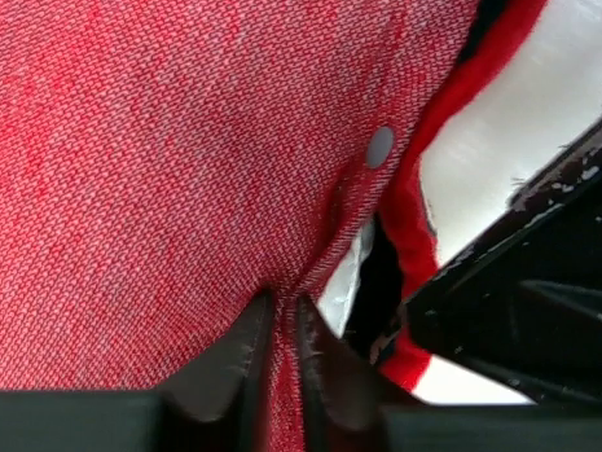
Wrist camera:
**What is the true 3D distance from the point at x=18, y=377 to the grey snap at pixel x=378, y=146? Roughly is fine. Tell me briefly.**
Roughly 114 mm in a straight line.

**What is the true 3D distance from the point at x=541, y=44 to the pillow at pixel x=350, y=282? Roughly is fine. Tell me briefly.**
Roughly 117 mm in a straight line.

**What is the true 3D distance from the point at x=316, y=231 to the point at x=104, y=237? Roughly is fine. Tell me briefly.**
Roughly 56 mm in a straight line.

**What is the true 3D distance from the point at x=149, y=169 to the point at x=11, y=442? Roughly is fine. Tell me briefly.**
Roughly 103 mm in a straight line.

